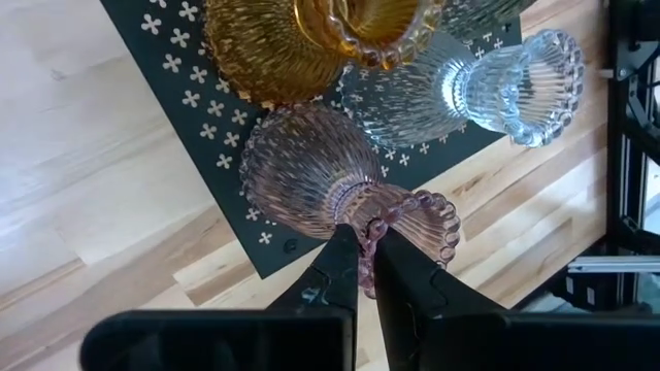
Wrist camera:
Operator: Between the pinkish candle stick holder near 310,169 and the surface at 225,108, which is at greater depth?
Robot: the surface at 225,108
Operator: What's the length of the vector from the pinkish candle stick holder near 310,169 to the surface at 457,301 in cm? No need to be exact.
Robot: 9 cm
Operator: Tell me the distance between the camera and the surface at 457,301. Use cm. No need to be exact.
Robot: 6 cm
Operator: Which one is closer to the lens, the surface at 440,190 or the surface at 207,76, in this image?
Robot: the surface at 207,76
Operator: From where this photo was taken, how far away is the surface at 431,210 in cm? No need to be exact.
Robot: 11 cm
Operator: So how far away from us is the surface at 243,306 in this picture in cm? No need to be exact.
Robot: 35 cm
